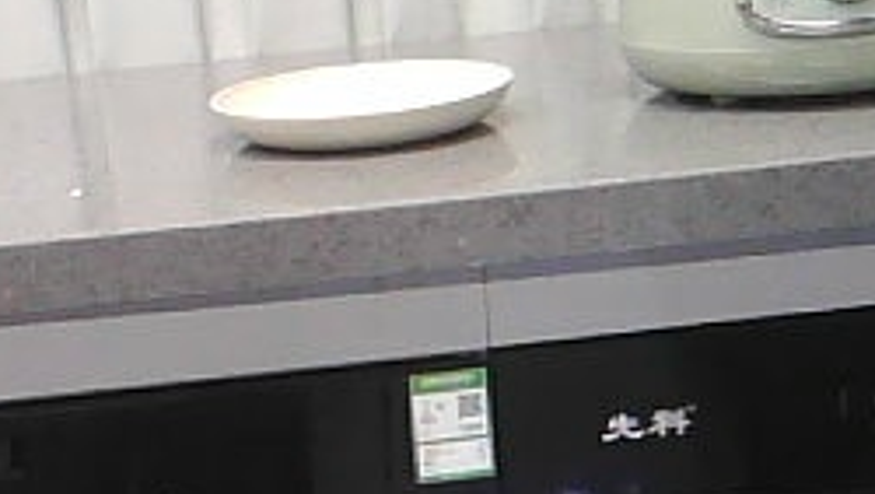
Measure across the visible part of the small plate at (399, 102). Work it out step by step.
Actual size ~ 17.0 cm
Edge pixels: (223, 118), (502, 93)
Size in pixels = sqrt((502 - 223)**2 + (118 - 93)**2) = 280 px
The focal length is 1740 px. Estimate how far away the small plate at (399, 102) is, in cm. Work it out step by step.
Distance = focal length * actual size / size in pixels = 1740 * 17.0 / 280 = 105.6 cm
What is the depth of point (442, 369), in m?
0.964
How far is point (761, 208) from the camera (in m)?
0.937
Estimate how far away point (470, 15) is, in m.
1.517
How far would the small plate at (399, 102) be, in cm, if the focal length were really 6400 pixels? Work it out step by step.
Distance = focal length * actual size / size in pixels = 6400 * 17.0 / 280 = 388.6 cm
